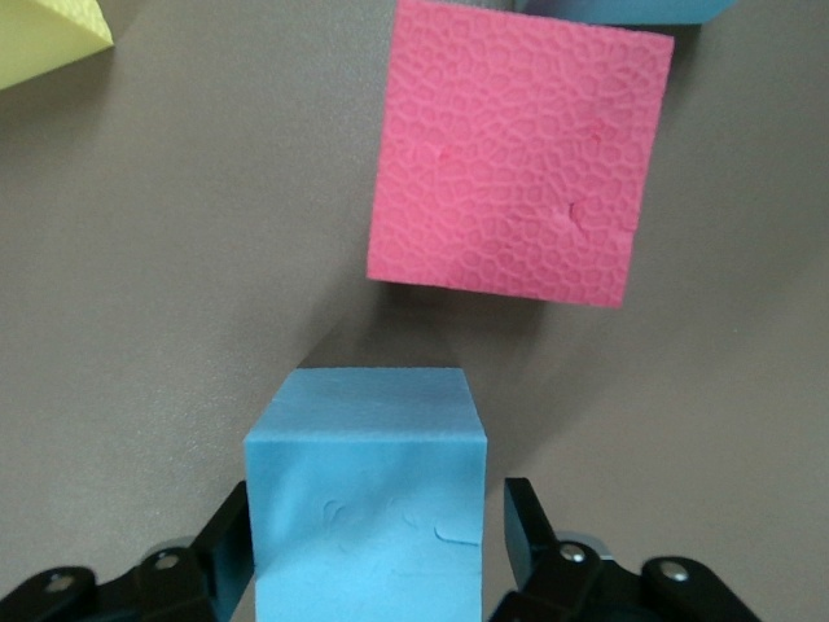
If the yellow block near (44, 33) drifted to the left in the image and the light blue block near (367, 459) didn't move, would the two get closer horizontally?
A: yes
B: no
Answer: B: no
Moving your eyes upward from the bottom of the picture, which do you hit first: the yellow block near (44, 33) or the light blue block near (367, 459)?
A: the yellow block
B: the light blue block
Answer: B: the light blue block
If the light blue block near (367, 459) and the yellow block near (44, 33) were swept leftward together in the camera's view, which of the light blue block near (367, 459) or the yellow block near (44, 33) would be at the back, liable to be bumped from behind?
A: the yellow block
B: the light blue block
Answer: B: the light blue block
